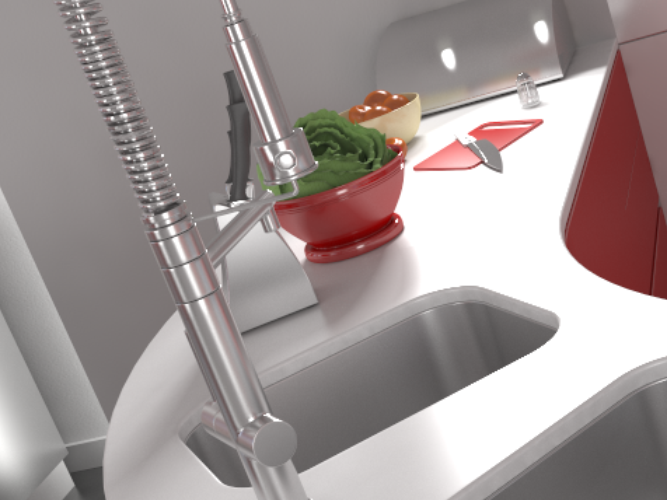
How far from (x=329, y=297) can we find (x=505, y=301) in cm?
31

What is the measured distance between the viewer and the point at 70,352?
3.77 metres

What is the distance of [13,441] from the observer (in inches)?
142

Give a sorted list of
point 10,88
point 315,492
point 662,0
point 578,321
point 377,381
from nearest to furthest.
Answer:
point 315,492 < point 578,321 < point 377,381 < point 662,0 < point 10,88

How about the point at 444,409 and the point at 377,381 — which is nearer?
the point at 444,409

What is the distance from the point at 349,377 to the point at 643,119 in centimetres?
153

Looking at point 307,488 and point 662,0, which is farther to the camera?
point 662,0

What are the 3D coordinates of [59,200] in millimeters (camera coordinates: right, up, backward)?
(-710, 125, -3349)

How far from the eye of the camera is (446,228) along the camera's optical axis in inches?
72.2

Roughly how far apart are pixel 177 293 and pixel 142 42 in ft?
7.13

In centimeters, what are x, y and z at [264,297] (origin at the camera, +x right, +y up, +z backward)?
(-9, -6, -168)

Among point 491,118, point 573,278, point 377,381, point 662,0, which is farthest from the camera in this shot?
point 662,0

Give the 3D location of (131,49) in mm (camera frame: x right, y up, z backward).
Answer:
(-490, 488, -3140)

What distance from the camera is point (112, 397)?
11.6ft

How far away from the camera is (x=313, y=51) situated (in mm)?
3012

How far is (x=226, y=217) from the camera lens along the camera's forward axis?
1652 millimetres

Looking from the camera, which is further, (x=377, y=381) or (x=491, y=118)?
(x=491, y=118)

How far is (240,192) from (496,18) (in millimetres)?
1188

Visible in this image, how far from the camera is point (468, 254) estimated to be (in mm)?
1685

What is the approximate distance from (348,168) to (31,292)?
2.11 meters

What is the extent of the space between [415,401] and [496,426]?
1.45 feet

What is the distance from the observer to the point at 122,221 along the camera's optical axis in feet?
10.9

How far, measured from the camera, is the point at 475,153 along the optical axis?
85.4 inches
